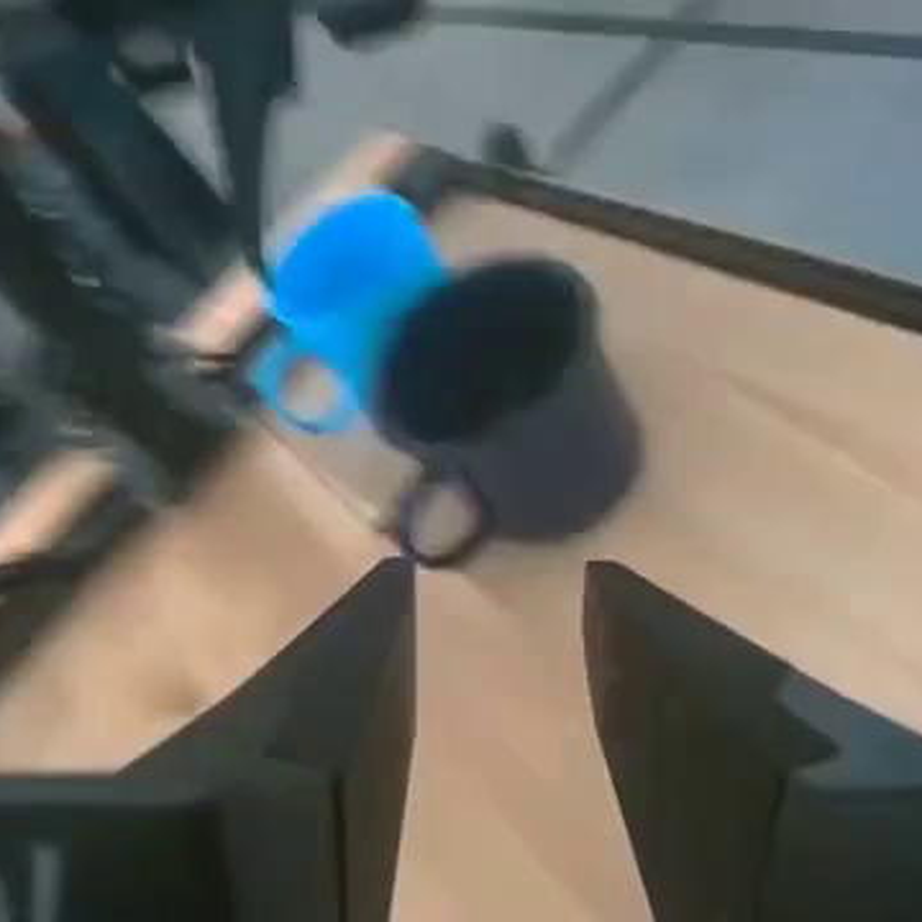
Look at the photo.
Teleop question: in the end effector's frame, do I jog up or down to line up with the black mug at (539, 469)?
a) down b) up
a
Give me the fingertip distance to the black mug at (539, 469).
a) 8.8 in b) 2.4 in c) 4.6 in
a
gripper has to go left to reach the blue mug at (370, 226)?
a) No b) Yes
b
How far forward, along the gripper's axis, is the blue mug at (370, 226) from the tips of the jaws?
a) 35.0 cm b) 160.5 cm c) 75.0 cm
a
